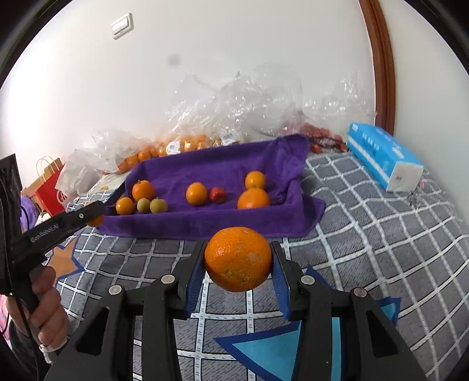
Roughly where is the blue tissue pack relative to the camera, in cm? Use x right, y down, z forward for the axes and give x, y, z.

[22.2, -6.3, 19.6]

